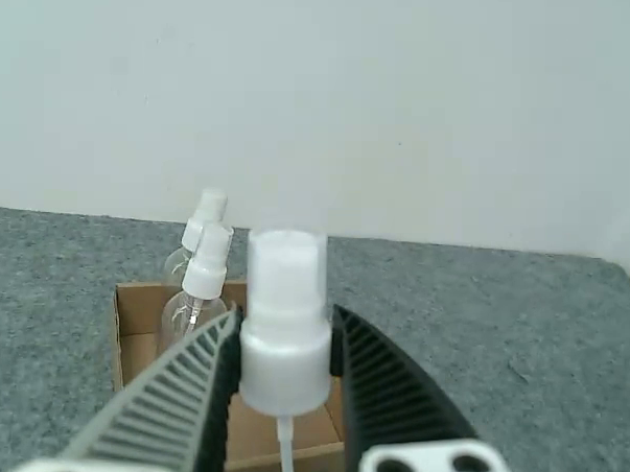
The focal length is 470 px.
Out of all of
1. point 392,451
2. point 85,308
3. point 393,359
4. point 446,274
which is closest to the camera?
point 392,451

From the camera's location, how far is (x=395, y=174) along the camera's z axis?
542 mm

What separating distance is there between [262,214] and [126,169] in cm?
15.2

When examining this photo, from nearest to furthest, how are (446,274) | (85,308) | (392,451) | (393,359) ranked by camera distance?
(392,451), (393,359), (85,308), (446,274)

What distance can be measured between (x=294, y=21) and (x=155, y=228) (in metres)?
0.233

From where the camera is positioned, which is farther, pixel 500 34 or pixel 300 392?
pixel 500 34

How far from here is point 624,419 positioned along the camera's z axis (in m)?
0.438

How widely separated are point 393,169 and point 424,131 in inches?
2.14

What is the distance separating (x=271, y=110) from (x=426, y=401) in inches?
16.10

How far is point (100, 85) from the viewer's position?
41.4 centimetres

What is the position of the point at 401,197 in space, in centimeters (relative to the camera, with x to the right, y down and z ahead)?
(10.3, -4.5, 56.4)

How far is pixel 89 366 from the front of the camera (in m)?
0.334

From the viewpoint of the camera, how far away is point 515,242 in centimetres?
66.1

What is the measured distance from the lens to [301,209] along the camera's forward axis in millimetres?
549

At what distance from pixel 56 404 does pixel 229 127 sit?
0.933ft

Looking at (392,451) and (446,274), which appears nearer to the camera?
(392,451)

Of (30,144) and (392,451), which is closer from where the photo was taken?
(392,451)

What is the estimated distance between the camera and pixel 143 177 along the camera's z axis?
0.479m

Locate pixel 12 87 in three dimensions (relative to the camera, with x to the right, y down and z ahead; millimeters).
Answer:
(-256, -126, 397)

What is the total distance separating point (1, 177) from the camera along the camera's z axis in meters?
0.443

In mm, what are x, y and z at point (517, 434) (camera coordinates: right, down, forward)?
(171, 168, 397)

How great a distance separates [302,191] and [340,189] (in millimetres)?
44

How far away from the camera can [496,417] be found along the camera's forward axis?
1.335 feet
